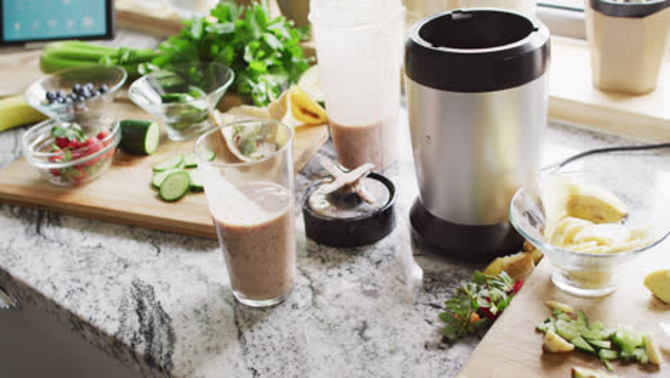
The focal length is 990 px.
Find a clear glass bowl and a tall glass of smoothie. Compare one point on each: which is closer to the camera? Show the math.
Clear glass bowl: at (189, 105), depth ≈ 105.0 cm
Tall glass of smoothie: at (252, 205), depth ≈ 77.6 cm
Compare the depths: 77.6 < 105.0
Answer: tall glass of smoothie
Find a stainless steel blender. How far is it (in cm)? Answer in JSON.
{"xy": [474, 123], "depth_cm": 75.9}
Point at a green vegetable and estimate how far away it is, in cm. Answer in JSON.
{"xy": [92, 56], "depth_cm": 122.8}
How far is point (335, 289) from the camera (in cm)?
82.5
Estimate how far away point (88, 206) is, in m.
0.945
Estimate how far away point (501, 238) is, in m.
0.813
